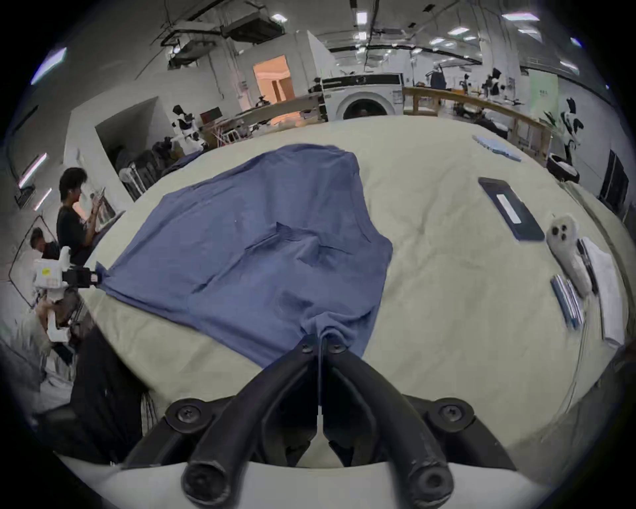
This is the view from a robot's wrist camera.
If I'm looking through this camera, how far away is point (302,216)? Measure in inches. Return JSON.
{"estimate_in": 10.2}
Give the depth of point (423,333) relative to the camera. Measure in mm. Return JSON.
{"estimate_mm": 147}
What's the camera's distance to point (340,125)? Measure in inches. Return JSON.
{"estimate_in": 28.4}
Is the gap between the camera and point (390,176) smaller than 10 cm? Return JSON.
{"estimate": false}
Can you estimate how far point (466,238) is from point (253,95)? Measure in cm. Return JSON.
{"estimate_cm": 722.7}
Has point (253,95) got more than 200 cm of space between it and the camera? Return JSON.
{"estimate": true}
